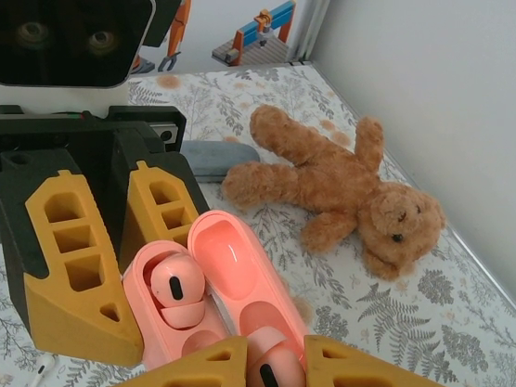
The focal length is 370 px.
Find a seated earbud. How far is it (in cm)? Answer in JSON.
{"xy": [177, 280], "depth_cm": 10.3}
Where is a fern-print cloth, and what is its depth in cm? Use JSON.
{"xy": [442, 322], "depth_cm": 50.9}
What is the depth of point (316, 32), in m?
0.829
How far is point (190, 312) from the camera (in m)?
0.107
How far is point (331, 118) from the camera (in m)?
0.720
